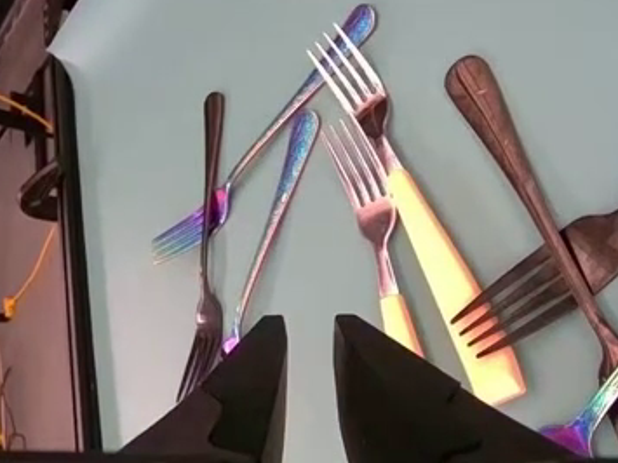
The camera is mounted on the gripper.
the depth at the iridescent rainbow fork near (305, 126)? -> 0.32 m
